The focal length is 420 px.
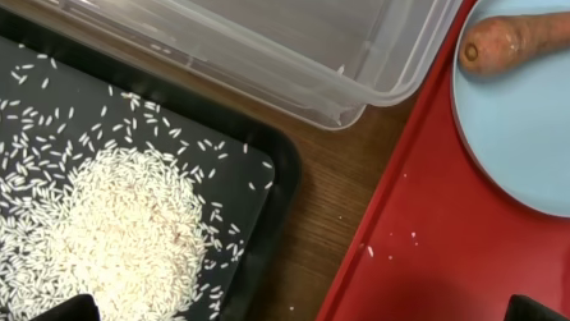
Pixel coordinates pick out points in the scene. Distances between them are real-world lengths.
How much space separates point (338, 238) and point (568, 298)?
0.185 m

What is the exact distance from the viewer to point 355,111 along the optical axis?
0.934ft

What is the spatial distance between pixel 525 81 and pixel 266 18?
0.197 meters

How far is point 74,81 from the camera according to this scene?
262 mm

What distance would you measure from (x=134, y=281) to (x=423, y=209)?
196mm

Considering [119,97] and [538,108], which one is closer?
[119,97]

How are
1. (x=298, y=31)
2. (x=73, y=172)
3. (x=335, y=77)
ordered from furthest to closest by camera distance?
(x=298, y=31) → (x=73, y=172) → (x=335, y=77)

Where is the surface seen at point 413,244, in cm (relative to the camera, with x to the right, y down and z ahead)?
(9.0, 5.9, 28.4)

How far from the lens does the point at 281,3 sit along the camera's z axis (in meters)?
0.284

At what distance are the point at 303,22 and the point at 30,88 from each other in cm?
17.7

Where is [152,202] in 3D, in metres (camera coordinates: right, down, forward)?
(-0.082, 0.026, 0.260)

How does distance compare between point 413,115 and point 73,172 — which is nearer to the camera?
point 73,172

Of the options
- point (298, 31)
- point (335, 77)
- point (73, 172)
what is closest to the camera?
point (335, 77)

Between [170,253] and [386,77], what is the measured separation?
184 mm

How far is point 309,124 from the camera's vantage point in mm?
283

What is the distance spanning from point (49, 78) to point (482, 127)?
291mm

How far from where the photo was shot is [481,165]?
0.280 meters

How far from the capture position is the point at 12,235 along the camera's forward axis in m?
0.250

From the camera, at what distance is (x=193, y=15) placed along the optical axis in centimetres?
17.6

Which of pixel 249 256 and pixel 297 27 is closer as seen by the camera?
pixel 249 256

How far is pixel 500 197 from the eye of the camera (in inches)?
11.66

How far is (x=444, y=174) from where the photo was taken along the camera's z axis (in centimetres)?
29.1

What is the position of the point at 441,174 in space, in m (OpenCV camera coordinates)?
(0.112, 0.010, 0.291)
